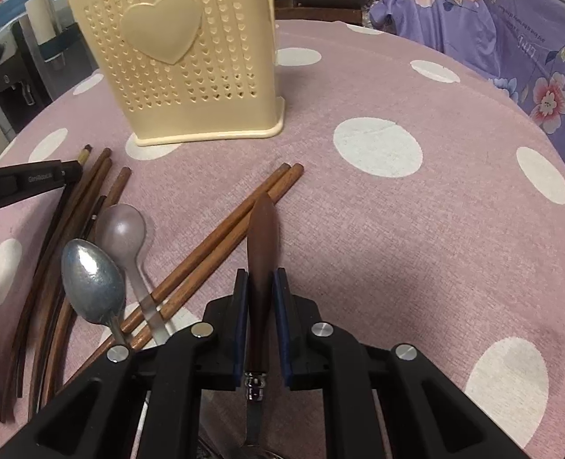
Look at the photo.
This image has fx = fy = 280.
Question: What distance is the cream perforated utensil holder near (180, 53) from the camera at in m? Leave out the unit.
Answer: 0.141

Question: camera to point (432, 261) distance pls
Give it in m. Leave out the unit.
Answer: 0.132

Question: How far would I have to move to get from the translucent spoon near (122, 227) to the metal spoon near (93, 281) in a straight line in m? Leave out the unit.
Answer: 0.046

